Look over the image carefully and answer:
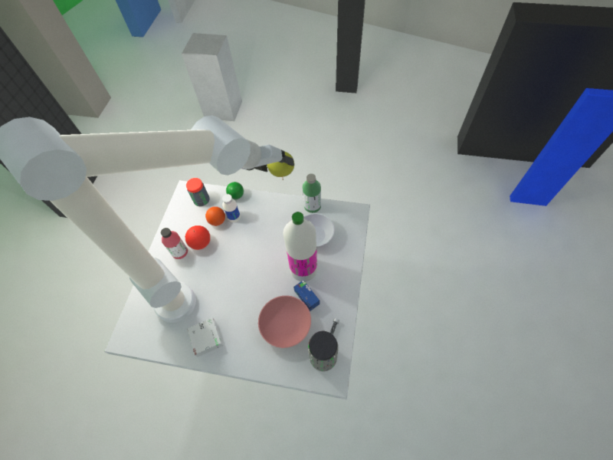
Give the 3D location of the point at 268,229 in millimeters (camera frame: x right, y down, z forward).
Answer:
(-130, -1, 1299)

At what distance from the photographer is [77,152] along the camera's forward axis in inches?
24.22

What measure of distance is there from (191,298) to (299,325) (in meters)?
0.336

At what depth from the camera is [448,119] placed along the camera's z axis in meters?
2.526

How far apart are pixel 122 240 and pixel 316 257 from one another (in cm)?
52.4

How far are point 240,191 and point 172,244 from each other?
29.8 centimetres

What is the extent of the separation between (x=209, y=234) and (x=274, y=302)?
0.320 m

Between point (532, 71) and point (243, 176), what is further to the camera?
point (243, 176)

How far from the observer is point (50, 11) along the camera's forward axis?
85.57 inches

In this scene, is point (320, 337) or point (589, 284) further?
point (589, 284)

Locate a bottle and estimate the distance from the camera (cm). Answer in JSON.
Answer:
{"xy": [231, 208], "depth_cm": 125.2}

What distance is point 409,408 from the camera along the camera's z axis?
1655mm

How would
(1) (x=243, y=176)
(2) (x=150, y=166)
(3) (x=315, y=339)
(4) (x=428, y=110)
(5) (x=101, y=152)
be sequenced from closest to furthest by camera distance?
(5) (x=101, y=152)
(2) (x=150, y=166)
(3) (x=315, y=339)
(1) (x=243, y=176)
(4) (x=428, y=110)

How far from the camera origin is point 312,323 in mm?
1127

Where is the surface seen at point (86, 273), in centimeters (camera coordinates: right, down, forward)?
(-118.9, 23.5, 205.8)

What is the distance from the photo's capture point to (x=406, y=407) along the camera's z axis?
5.438 feet

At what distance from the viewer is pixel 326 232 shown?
1.276m

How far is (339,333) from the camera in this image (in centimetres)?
110.8

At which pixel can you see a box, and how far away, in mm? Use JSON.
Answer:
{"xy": [306, 295], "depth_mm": 1133}
